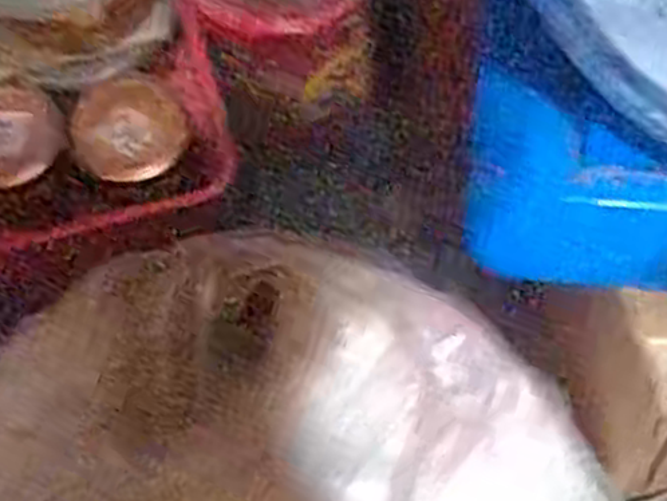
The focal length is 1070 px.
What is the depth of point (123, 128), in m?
0.514
